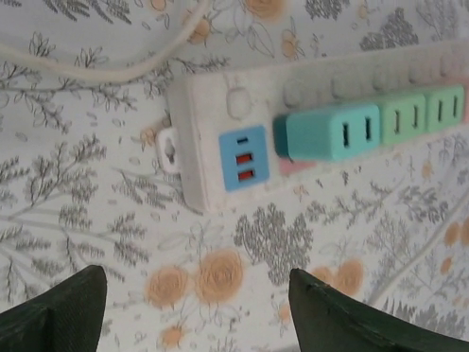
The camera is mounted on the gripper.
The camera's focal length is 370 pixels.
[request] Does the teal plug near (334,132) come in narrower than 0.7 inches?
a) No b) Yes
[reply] a)
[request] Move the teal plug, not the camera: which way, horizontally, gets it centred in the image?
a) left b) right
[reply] a)
